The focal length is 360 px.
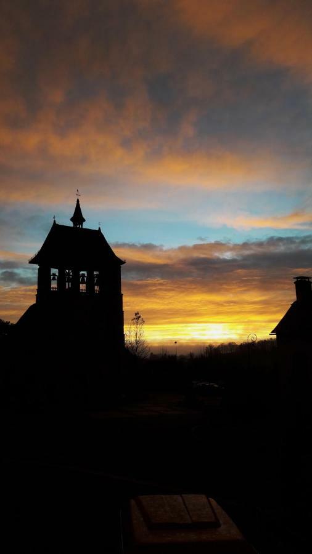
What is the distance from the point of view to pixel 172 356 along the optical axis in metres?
51.2

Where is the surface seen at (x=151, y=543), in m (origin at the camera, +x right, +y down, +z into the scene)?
(-0.05, 3.28, 4.46)

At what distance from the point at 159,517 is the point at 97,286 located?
103 feet

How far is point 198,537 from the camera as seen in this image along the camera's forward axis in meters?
4.55

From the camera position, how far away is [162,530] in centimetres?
472

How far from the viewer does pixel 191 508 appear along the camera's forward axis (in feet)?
17.3

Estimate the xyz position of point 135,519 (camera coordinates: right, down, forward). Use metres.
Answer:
(-0.29, 3.38, 5.04)

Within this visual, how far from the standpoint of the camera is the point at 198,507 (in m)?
5.28

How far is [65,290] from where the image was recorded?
34344 mm

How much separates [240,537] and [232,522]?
0.39m

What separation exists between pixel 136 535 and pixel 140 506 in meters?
0.76

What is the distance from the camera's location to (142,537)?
4.59 metres

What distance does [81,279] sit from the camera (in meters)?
35.1

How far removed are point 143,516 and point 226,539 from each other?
1.19 meters

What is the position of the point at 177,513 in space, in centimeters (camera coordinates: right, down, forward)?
(31, 334, 510)

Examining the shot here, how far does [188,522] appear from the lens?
4.88 meters
